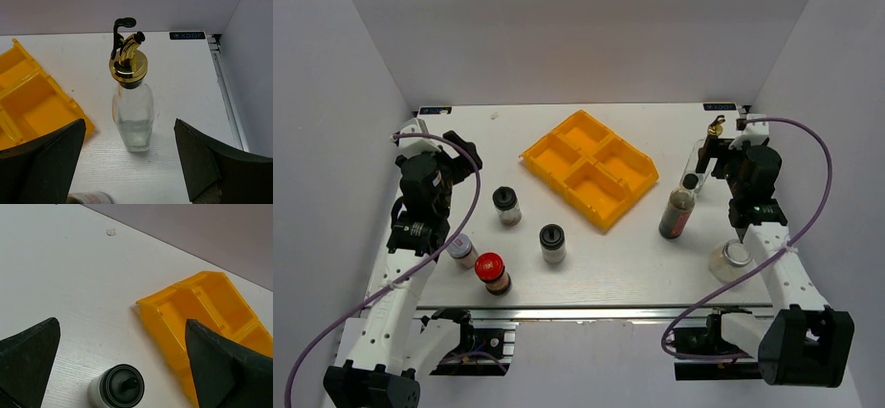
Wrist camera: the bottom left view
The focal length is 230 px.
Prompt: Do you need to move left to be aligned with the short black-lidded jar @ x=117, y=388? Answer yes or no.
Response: yes

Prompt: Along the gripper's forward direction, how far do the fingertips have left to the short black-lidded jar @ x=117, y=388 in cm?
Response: 1.8

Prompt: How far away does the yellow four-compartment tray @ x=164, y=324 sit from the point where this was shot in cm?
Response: 44.1

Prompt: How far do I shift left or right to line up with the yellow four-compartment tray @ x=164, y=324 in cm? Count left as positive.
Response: -7.2

